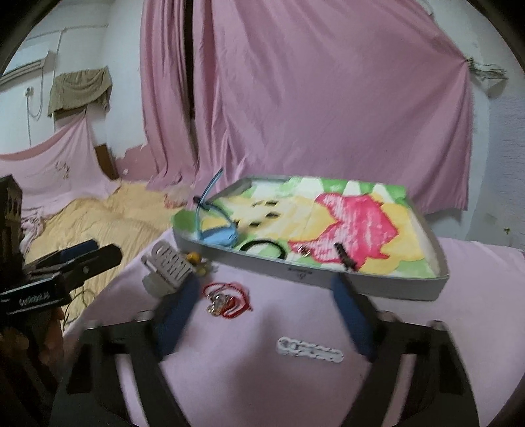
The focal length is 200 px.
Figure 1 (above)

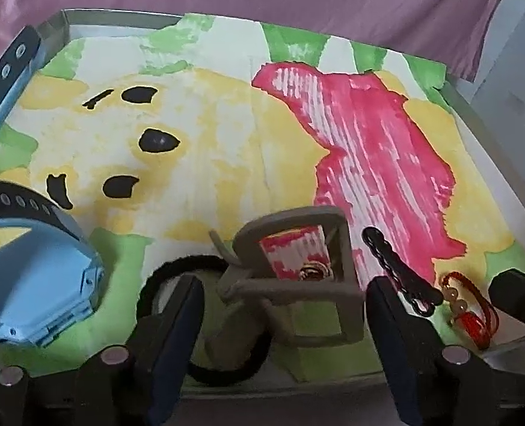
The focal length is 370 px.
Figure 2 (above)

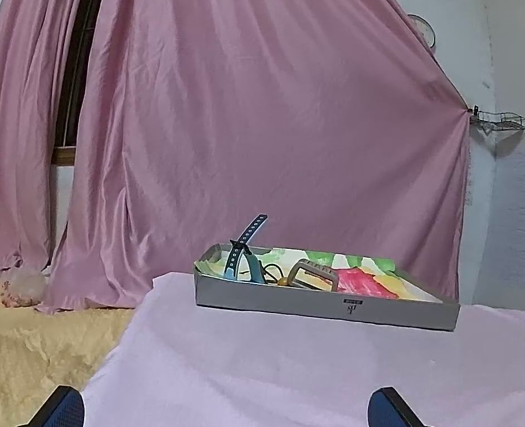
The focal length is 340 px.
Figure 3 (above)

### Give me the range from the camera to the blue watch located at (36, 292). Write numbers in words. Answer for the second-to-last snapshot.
Eleven centimetres

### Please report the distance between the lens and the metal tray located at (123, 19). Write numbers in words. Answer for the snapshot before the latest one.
Twenty-four centimetres

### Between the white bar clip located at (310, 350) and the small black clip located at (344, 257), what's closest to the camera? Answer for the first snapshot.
The white bar clip

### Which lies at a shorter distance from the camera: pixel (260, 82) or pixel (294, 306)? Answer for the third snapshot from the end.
Pixel (294, 306)

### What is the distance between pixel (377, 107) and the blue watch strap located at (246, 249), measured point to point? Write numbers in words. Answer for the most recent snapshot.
One hundred eleven centimetres

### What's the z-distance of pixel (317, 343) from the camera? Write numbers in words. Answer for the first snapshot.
Fifteen centimetres

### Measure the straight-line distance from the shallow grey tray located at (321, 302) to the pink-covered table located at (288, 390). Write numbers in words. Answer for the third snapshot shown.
Sixteen centimetres

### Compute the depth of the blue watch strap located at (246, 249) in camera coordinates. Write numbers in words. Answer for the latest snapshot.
Forty centimetres

